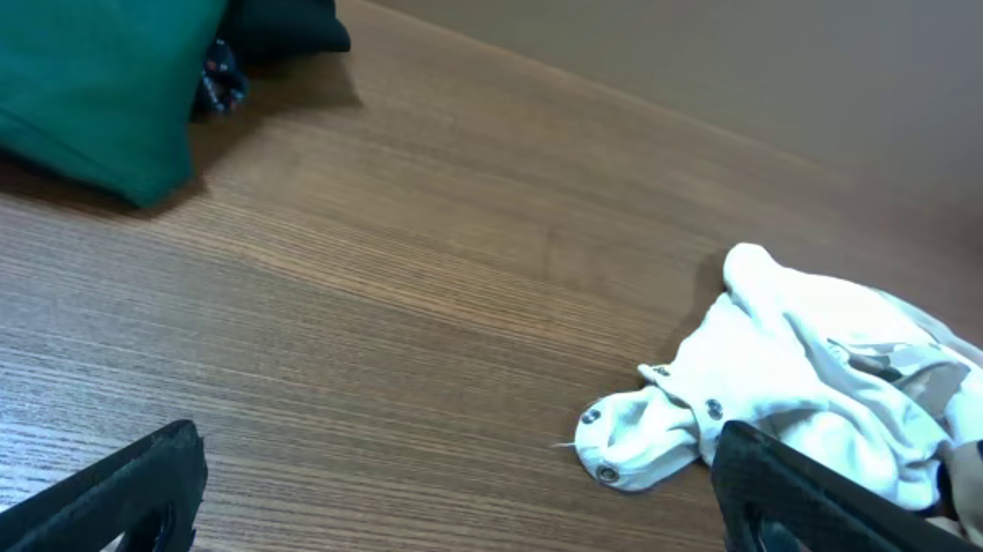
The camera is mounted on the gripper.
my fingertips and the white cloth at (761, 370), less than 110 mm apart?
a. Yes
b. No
b
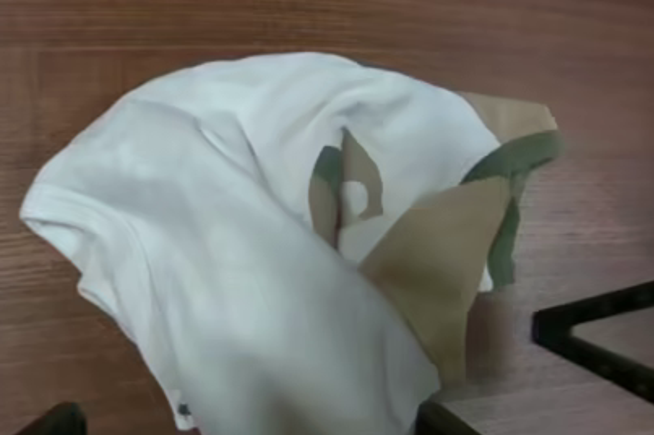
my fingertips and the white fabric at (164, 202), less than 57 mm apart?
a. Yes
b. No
b
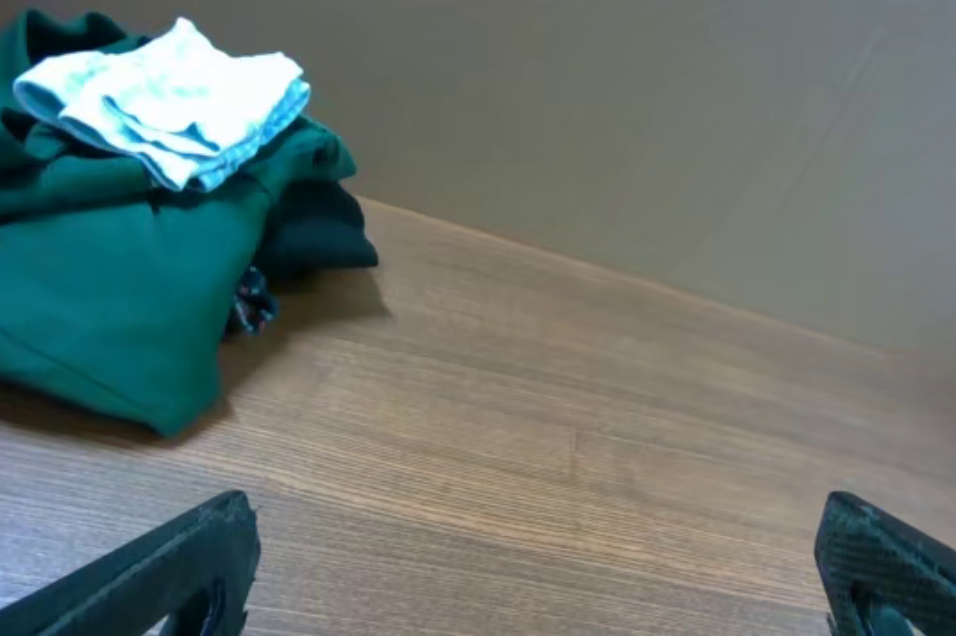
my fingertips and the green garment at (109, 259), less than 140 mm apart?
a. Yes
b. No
b
